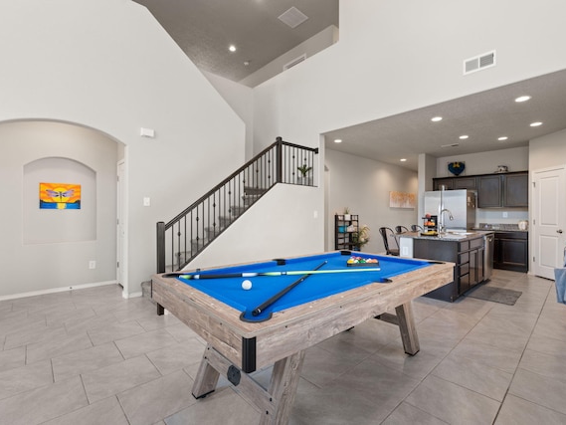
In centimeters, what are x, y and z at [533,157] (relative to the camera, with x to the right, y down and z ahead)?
(519, -113, 593)

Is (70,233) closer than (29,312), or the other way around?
(29,312)

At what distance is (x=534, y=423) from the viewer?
1697 millimetres

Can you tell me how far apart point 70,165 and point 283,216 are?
3618mm

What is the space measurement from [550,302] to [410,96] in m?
3.58

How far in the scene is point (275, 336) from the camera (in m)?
1.15

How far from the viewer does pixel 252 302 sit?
149 centimetres

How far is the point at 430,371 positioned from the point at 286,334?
1739 mm

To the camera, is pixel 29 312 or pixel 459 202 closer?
pixel 29 312

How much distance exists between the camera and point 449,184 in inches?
304

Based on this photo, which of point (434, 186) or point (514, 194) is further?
point (434, 186)

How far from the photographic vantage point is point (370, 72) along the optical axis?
4.90m

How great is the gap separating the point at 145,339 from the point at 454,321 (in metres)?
3.35

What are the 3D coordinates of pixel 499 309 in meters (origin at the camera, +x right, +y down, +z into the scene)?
(2.84, 1.26, 3.76)

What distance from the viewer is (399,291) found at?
5.92 ft

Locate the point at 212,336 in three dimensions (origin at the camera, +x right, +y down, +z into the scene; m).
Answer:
(-0.30, 0.54, 1.28)

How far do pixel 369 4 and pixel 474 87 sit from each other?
2.34 m

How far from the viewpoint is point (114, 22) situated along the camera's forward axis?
4.44m

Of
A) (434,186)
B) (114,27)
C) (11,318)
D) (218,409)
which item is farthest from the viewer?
(434,186)

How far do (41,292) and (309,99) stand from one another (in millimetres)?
5685

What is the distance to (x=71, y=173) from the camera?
4959 mm

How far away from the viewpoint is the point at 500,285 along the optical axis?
16.5 ft

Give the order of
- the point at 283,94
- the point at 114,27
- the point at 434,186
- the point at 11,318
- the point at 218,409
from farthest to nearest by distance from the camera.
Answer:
the point at 434,186 > the point at 283,94 > the point at 114,27 > the point at 11,318 > the point at 218,409
